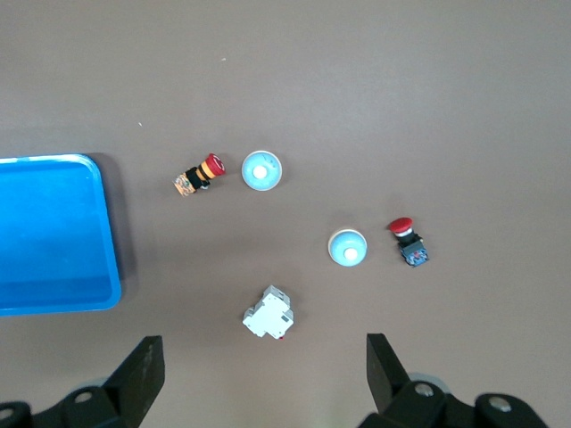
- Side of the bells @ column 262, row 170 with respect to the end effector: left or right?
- Left.
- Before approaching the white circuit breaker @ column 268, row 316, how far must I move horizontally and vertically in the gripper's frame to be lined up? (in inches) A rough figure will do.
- Left by 1 inch and down by 6 inches.
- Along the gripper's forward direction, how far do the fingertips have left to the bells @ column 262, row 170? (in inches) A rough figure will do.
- 15 inches.
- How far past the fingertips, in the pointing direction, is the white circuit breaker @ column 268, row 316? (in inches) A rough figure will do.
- 16 inches.
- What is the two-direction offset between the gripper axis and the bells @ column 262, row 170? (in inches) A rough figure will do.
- The gripper should go 1 inch to the left and 3 inches up.
